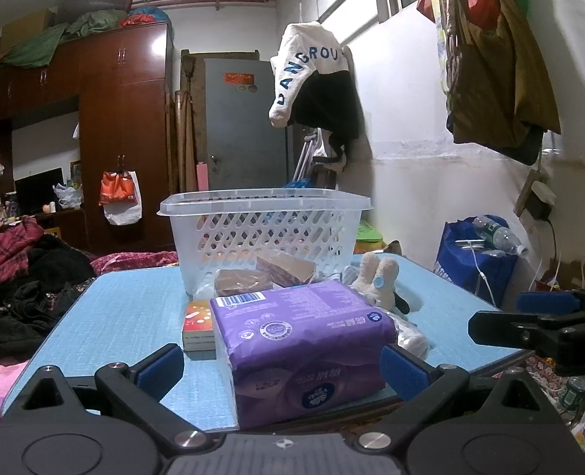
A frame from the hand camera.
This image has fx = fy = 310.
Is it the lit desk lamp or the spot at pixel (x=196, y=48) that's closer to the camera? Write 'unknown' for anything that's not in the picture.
unknown
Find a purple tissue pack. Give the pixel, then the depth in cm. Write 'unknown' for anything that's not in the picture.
(x=303, y=347), 18 centimeters
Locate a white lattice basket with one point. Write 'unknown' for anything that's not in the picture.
(x=265, y=230)
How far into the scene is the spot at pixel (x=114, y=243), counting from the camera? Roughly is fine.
228 centimeters from the camera.
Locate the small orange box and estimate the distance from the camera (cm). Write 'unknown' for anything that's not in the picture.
(x=198, y=326), 28 centimeters
